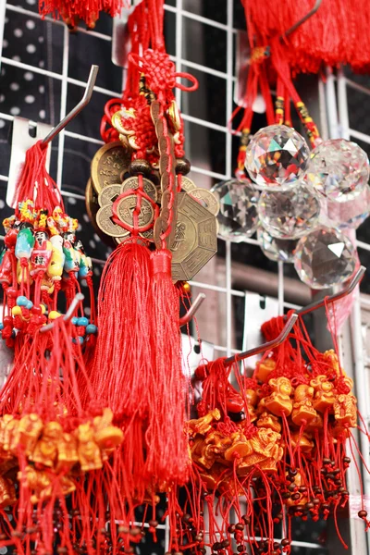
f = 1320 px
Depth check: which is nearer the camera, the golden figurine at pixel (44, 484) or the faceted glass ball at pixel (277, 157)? the golden figurine
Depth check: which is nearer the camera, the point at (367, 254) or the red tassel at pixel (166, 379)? the red tassel at pixel (166, 379)
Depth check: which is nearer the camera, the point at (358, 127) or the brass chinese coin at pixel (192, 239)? the brass chinese coin at pixel (192, 239)
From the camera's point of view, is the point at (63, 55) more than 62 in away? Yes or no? no
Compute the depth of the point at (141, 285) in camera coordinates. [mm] approximately 740 mm
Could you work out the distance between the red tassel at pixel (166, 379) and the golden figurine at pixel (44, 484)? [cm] approximately 8.8 cm
